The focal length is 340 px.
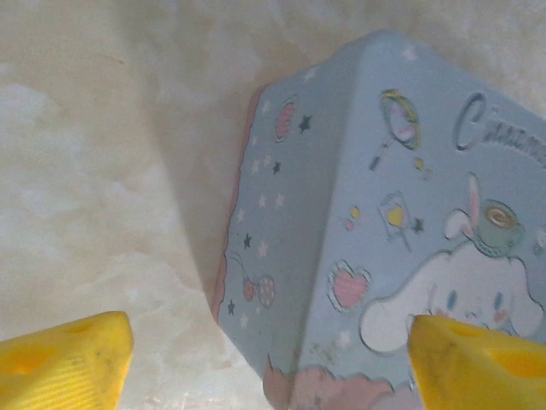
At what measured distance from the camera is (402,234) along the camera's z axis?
0.11 metres

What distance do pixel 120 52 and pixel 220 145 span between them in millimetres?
55

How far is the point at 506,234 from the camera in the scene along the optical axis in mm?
145

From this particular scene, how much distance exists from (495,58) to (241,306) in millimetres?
259

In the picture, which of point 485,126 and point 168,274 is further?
point 168,274

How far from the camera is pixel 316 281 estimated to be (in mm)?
99

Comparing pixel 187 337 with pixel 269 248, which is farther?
pixel 187 337

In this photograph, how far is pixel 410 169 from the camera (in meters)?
0.11

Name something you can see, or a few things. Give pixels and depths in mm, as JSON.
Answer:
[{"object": "pale-blue tin", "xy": [384, 213], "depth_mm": 108}]

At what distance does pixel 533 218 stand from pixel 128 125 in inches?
7.30

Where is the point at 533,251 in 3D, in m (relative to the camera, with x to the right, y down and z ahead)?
(0.127, 0.021, 0.159)

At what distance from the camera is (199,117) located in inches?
5.92

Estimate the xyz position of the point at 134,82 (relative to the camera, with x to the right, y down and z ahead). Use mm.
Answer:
(-54, -51, 136)

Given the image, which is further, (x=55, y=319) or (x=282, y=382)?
(x=55, y=319)

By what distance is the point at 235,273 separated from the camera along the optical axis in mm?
147

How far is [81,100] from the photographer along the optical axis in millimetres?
128

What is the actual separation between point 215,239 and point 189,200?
0.02 metres

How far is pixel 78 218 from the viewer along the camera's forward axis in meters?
0.13
